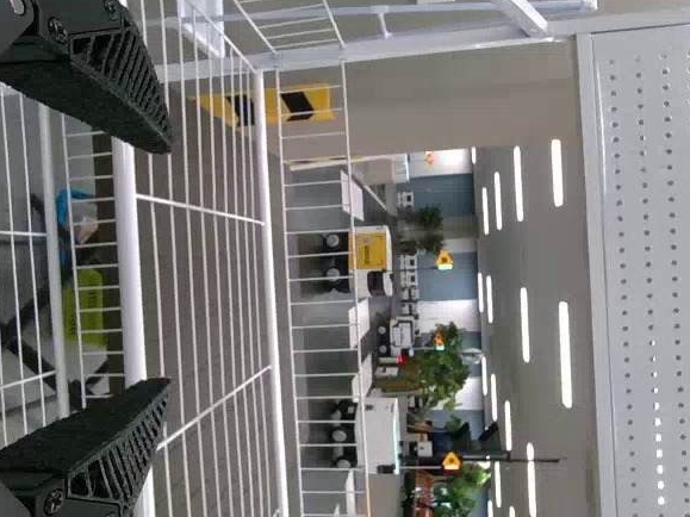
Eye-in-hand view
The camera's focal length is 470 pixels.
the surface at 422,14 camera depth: 1.48 meters.
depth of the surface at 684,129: 0.46 meters.
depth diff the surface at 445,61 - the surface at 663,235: 1.02 meters.
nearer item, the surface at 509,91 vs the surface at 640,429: The surface at 640,429.
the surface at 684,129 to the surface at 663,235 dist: 0.11 meters.
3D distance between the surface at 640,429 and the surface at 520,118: 1.54 meters.
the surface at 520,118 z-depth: 1.78 meters.
